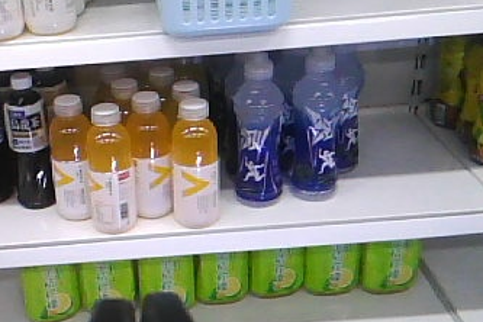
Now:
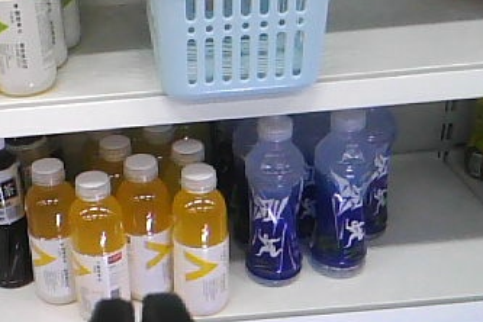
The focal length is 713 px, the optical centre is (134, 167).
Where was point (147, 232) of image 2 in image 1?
[150, 157]
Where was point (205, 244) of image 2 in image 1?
[198, 165]
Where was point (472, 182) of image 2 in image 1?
[436, 129]
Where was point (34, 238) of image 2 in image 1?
[56, 161]
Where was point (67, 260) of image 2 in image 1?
[83, 180]
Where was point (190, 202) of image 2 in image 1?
[187, 129]
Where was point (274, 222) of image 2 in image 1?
[258, 150]
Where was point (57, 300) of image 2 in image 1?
[75, 217]
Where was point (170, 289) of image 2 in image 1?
[170, 208]
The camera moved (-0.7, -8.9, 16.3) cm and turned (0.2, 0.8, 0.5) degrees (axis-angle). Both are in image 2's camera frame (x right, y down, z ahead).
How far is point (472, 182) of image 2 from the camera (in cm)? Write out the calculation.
Match in image 1: (436, 129)
Lens distortion: small
With the camera's turn undone = (436, 129) rotated by (-0.2, -0.8, -0.5) degrees = (424, 129)
Parallax in y = 129 − 182 = -53 px
Pixels from centre = 129 − 167 = -38 px
Depth = (focal length × move down − pixels from centre × move ahead) / parallax = (713 × (-8.9) − (-38) × 16.3) / (-53) = (-6345.7 − (-619.4)) / (-53) = -5726.3 / (-53) = 108.0 cm
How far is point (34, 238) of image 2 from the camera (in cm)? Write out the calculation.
Match in image 1: (56, 161)
Lens distortion: small
With the camera's turn undone = (56, 161) rotated by (-0.2, -0.8, -0.5) degrees = (46, 164)
Parallax in y = 164 − 238 = -74 px
Pixels from centre = 164 − 167 = -3 px
Depth = (focal length × move down − pixels from centre × move ahead) / parallax = (713 × (-8.9) − (-3) × 16.3) / (-74) = (-6345.7 − (-48.9)) / (-74) = -6296.8 / (-74) = 85.1 cm
